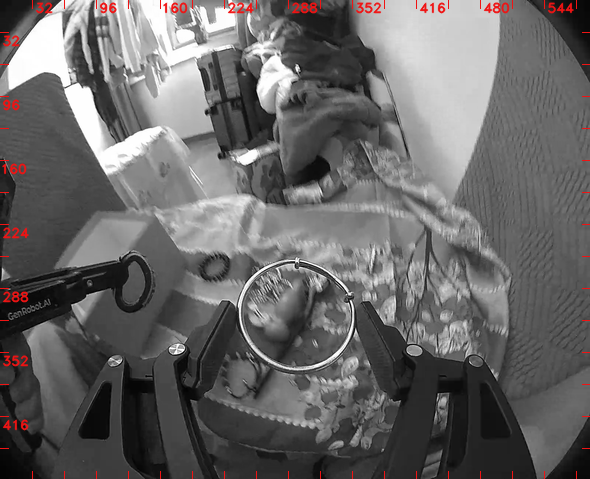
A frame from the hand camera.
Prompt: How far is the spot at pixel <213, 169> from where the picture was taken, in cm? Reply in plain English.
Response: Somewhere near 149.2 cm.

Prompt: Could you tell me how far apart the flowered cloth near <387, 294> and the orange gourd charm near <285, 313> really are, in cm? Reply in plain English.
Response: Looks like 13.0 cm.

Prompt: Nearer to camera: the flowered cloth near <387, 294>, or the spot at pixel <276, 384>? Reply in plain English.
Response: The closer one is the spot at pixel <276, 384>.

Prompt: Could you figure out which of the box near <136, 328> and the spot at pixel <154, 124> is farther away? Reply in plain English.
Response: Looks like the spot at pixel <154, 124>.

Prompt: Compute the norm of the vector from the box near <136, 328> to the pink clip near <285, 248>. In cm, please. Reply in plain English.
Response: Just about 24.8 cm.

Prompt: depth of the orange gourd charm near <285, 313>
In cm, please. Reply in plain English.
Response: The camera is 25.3 cm from the orange gourd charm near <285, 313>.

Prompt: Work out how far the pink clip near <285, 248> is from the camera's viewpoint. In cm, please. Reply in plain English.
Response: Approximately 33.4 cm.

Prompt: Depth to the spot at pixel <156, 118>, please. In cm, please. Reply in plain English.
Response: Depth: 180.0 cm.

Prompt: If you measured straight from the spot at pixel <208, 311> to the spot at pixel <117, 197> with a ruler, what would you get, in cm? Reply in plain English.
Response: That's roughly 42.2 cm.

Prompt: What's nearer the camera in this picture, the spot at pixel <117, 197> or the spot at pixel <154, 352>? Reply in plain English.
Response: Closer: the spot at pixel <154, 352>

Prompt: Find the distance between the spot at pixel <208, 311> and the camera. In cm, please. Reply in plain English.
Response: Maybe 28.0 cm.

